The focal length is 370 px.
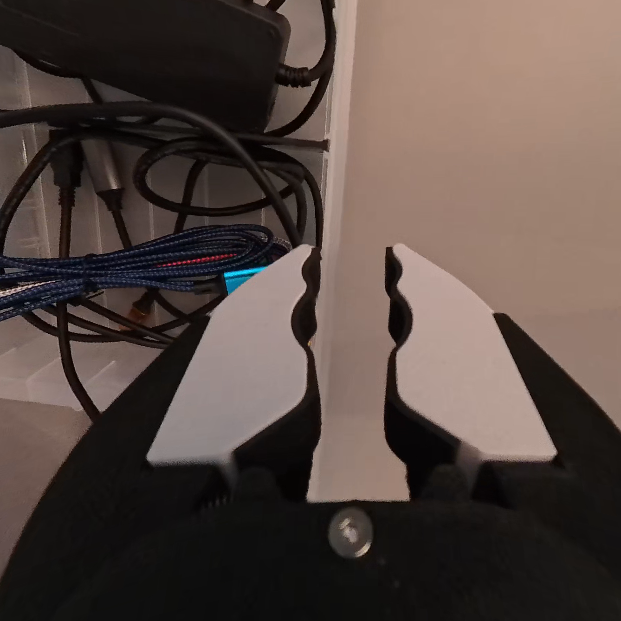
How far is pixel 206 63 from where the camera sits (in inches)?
5.47

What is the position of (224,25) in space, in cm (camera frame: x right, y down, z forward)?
(-3.0, -10.4, 12.9)

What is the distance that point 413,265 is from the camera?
11.1 centimetres

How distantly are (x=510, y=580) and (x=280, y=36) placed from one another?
0.532 feet

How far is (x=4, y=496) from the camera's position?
34.5 cm

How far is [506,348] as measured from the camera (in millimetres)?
81

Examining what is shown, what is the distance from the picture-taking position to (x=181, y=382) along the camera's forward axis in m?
0.083

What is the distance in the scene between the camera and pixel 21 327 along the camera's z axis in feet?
0.848

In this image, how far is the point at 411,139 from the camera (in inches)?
7.56

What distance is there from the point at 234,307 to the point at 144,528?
0.052m

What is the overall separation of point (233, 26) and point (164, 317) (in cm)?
17.9

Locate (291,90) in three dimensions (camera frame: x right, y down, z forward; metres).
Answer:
(-0.009, -0.121, 0.194)

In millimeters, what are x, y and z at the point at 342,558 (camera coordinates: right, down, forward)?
(5, 31, 52)

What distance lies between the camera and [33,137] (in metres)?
0.229

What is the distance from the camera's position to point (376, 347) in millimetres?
241

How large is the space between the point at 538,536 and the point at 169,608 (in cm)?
4.7

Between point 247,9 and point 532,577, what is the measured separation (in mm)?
168
